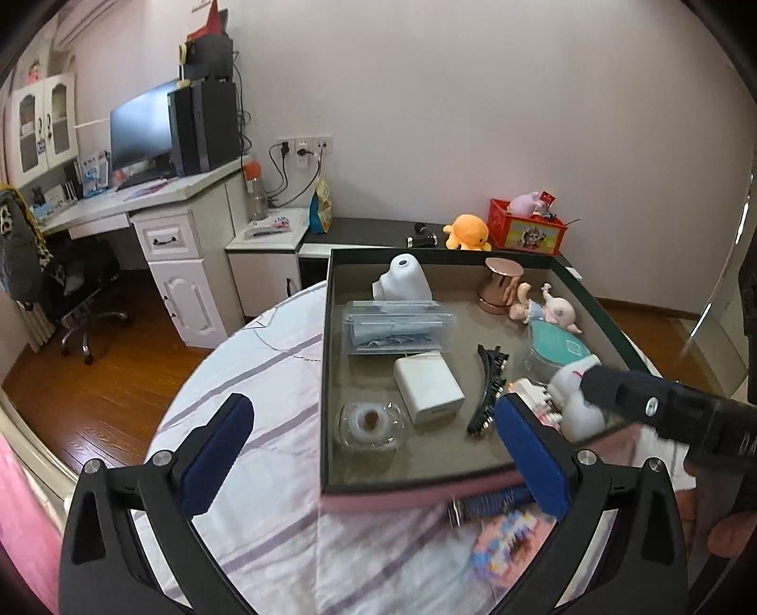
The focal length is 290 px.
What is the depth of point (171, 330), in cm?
124.1
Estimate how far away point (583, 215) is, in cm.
118.8
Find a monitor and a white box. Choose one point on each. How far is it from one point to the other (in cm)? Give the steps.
Monitor: pixel (151, 142), depth ≈ 88.9 cm
White box: pixel (432, 393), depth ≈ 20.0 cm
Gap across the image ≈ 136.9 cm
Depth gap = 88.9 - 20.0 = 68.9 cm
Total distance = √(gap across the image² + depth gap²) = √(136.9² + 68.9²) = 153.3 cm
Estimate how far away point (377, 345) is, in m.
0.229
